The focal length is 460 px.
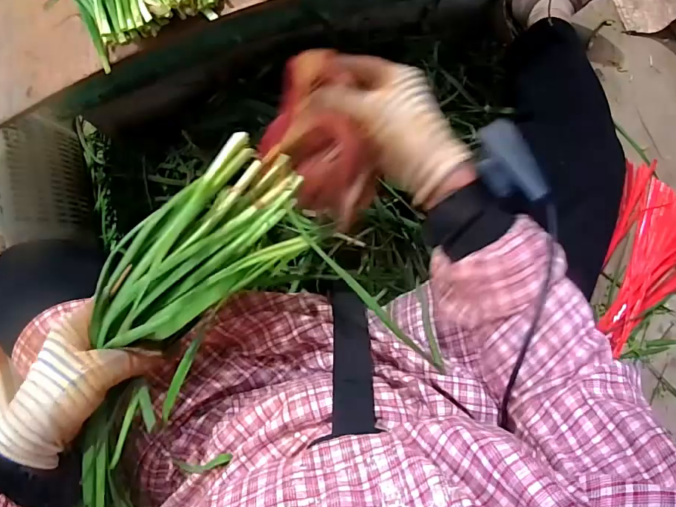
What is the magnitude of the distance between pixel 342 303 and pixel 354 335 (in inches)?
1.87

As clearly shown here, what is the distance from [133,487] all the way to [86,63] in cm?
40.5

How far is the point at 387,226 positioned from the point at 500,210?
9.99 inches

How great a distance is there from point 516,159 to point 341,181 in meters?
0.144

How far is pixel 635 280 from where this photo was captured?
0.694 metres

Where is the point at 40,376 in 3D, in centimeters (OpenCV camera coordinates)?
(-20.1, 8.4, 25.4)

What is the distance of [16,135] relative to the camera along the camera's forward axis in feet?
1.747

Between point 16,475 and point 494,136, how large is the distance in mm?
422

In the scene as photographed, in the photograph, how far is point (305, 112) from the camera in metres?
0.365

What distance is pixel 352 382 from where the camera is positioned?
346 mm

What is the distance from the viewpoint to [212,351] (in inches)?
16.21

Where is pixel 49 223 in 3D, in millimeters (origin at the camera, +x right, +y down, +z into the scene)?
(-421, -51, 574)

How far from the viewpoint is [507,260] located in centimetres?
30.5

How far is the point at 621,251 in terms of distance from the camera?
699 mm

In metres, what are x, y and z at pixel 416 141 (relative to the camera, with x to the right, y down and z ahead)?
(0.060, -0.083, 0.329)

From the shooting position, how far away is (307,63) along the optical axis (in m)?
0.356

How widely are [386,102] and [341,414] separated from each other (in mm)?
237

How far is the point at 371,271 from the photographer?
0.615 m
